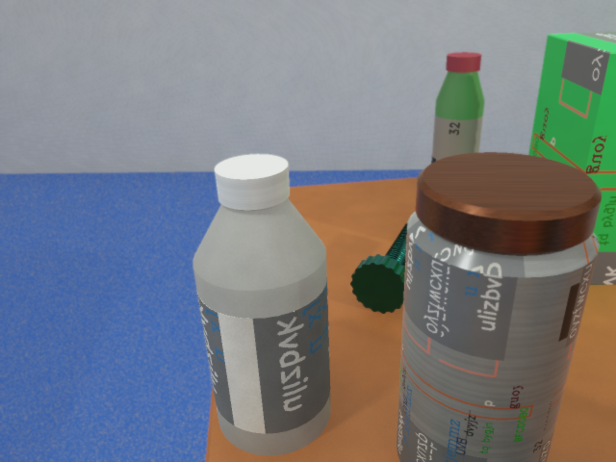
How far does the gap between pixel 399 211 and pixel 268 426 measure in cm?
29.0

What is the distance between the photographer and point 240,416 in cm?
23.8

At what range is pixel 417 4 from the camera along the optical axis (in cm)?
249.4

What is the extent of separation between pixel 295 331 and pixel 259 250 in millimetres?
40

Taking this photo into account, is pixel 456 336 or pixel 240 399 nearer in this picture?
pixel 456 336

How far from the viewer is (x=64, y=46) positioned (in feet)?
8.951

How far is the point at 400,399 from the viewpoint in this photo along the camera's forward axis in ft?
0.722

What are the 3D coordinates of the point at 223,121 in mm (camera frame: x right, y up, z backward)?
(-465, 603, -2841)

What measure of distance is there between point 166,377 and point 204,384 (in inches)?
4.63

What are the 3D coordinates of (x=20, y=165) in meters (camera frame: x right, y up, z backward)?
(-1.713, 0.393, -3.067)

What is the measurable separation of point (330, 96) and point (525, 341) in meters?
2.670

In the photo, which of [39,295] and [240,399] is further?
[39,295]

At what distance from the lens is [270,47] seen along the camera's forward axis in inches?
104.03

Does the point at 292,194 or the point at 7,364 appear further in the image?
the point at 7,364

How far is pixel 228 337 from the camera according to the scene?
8.55 inches

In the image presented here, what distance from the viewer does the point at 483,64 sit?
259.4 cm

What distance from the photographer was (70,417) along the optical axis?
1.348 metres
